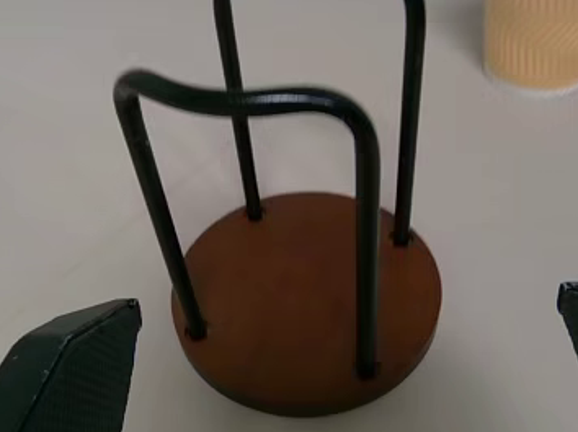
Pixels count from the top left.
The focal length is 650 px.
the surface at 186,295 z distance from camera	211 mm
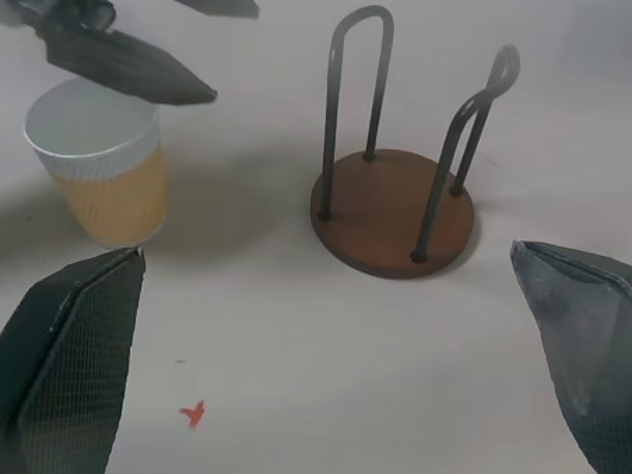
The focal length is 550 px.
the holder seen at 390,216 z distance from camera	358 mm
